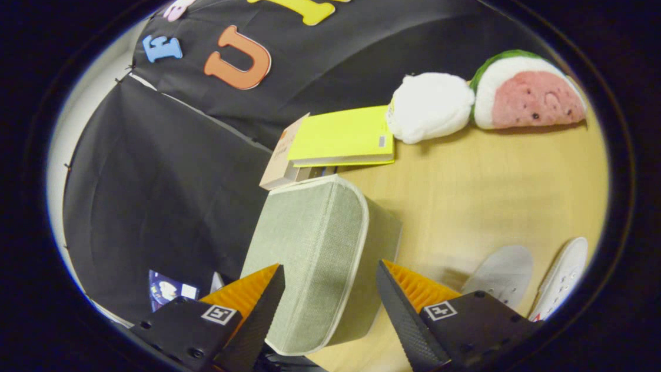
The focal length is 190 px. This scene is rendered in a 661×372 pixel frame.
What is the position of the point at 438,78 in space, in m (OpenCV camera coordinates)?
(0.193, -0.223, 0.243)

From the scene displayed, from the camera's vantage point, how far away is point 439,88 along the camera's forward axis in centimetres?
24.0

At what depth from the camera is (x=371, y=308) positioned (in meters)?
0.217

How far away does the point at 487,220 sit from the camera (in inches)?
7.73

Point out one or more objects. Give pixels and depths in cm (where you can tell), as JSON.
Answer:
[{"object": "wooden table", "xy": [478, 198], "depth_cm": 22.4}, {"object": "white plush", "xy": [431, 106], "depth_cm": 25.5}, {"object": "yellow book", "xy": [342, 136], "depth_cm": 42.5}, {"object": "watermelon-slice plush", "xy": [530, 94]}, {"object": "small dark card", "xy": [168, 289]}, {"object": "storage box", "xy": [312, 250], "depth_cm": 18.3}]

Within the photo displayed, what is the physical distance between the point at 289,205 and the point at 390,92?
515 mm

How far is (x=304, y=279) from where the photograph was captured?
0.169 m

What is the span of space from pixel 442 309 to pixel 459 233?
0.696ft

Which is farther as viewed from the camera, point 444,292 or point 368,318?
point 368,318

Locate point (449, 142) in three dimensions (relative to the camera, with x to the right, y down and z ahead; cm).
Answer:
(23.0, -9.8, 30.6)

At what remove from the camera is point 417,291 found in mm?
90

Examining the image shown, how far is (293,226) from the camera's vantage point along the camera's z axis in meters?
0.227

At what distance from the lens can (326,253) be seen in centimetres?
18.4

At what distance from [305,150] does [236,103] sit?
0.522 meters

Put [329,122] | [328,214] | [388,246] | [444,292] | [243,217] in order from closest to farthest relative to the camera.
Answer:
1. [444,292]
2. [328,214]
3. [388,246]
4. [329,122]
5. [243,217]

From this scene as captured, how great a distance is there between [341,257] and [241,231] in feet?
2.924

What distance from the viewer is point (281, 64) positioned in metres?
0.490
